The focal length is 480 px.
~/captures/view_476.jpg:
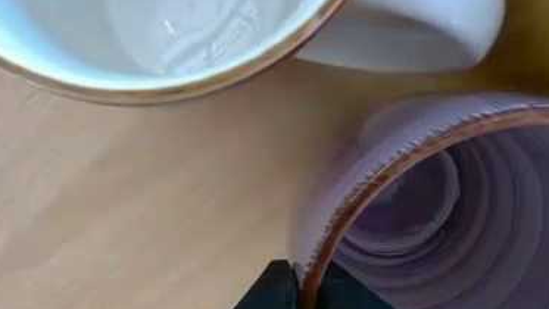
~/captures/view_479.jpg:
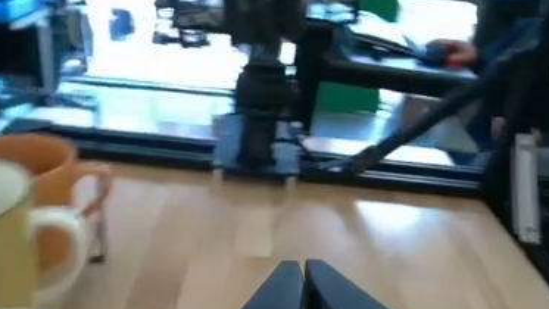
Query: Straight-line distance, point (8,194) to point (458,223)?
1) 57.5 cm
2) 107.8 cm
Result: 1
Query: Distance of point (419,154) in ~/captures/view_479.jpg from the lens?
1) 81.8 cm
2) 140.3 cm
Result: 1
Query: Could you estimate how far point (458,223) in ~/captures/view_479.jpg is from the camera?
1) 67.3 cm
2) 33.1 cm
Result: 1
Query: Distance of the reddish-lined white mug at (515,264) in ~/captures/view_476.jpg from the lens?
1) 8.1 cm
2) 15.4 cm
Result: 2
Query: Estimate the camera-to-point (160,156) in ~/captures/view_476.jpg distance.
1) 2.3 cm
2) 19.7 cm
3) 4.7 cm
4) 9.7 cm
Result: 2
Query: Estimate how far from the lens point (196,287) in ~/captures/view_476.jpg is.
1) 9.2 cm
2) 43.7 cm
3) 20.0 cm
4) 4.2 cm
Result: 3
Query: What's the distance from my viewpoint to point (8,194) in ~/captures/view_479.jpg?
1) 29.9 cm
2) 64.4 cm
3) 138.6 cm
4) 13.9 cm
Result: 1
